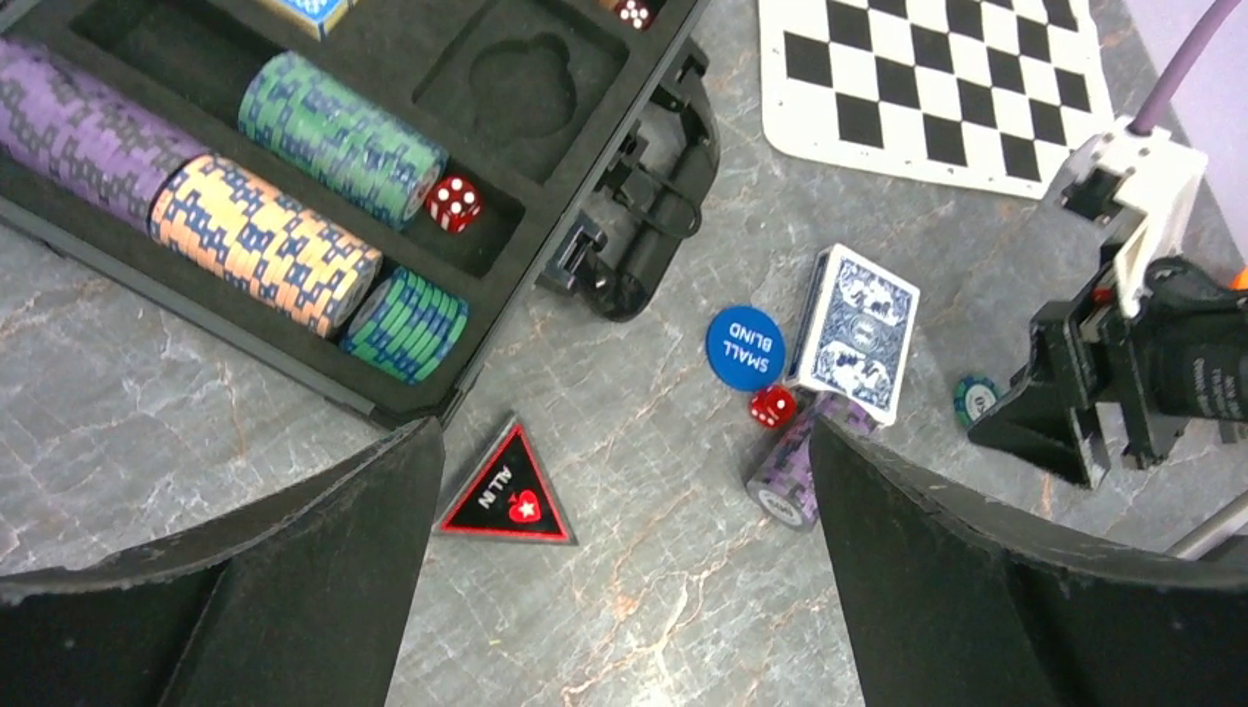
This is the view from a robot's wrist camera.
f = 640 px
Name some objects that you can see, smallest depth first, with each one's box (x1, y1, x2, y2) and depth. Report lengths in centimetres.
purple poker chip stack: [0, 38, 210, 233], 20.8 cm
orange poker chip stack: [149, 155, 383, 337], 22.0 cm
green poker chip stack: [237, 52, 447, 230], 23.4 cm
green poker chip stack: [340, 268, 469, 384], 23.5 cm
red die: [425, 175, 481, 233], 27.0 cm
black triangular all-in button: [437, 415, 577, 545], 29.3 cm
purple poker chip stack: [746, 393, 879, 532], 31.0 cm
red die: [749, 384, 796, 429], 34.0 cm
blue round dealer button: [706, 305, 786, 392], 35.5 cm
deck of cards: [786, 245, 920, 426], 36.2 cm
black white checkered board: [759, 0, 1113, 199], 47.6 cm

